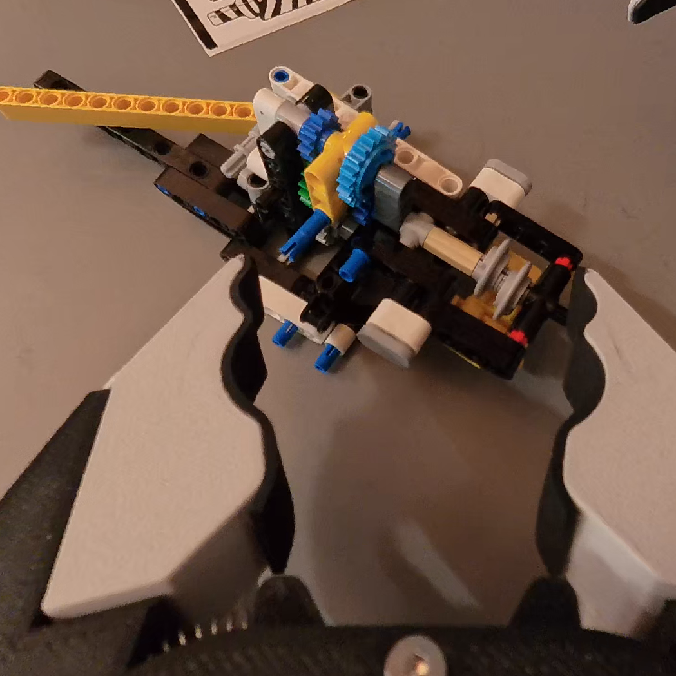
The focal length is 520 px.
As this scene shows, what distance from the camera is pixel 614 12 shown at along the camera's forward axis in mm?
214

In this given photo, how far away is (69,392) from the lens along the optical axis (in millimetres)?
179

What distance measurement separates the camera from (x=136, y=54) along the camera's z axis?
231 mm

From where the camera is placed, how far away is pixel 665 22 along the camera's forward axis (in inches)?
8.22

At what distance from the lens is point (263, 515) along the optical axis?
7.3 cm

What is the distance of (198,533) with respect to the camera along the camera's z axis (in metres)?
0.072

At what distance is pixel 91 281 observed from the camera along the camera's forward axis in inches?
7.60

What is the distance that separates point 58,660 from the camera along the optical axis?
0.203ft
